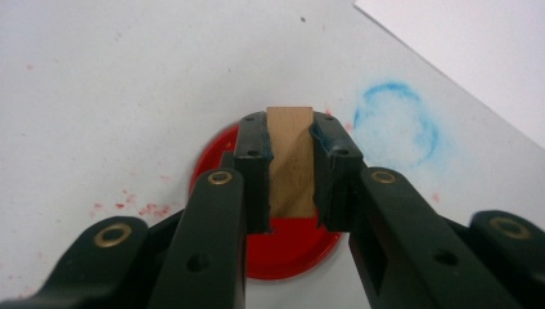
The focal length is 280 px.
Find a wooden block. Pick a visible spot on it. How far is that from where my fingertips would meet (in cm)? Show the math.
Where the fingertips would meet: pixel (284, 142), depth: about 10.8 cm
Wooden block: pixel (289, 120), depth: about 9.9 cm
Ahead = object depth - fingertip depth = 9.9 - 10.8 = -0.9 cm
Right of the fingertips: about 0.1 cm
Down from the fingertips: about -0.8 cm
Total distance = sqrt(ahead^2 + right^2 + down^2) = sqrt((-0.9)^2 + 0.1^2 + (-0.8)^2) = 1.2 cm
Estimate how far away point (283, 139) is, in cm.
9.9
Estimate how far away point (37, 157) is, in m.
0.153
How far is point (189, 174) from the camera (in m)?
0.149
